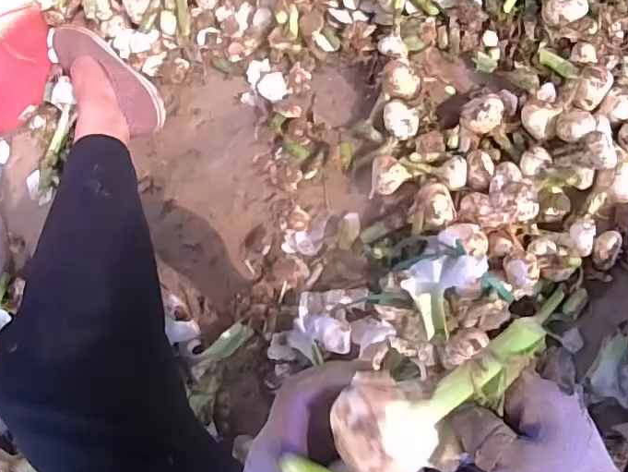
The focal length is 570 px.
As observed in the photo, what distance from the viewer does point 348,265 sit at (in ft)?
2.257

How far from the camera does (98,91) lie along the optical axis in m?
0.727

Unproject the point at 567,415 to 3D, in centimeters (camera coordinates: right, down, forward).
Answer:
(13.8, 9.8, 28.0)

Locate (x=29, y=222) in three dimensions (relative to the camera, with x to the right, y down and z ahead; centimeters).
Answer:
(-45.0, -2.6, 82.2)

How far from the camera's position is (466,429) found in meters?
0.307

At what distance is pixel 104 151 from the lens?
69.0cm

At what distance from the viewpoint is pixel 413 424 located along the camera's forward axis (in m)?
0.300

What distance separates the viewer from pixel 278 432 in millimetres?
314

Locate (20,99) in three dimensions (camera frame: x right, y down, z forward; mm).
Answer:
(-465, -217, 795)

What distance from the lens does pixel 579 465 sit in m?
0.270

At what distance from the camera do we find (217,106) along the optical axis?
2.613ft

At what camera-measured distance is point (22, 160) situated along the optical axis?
841 millimetres
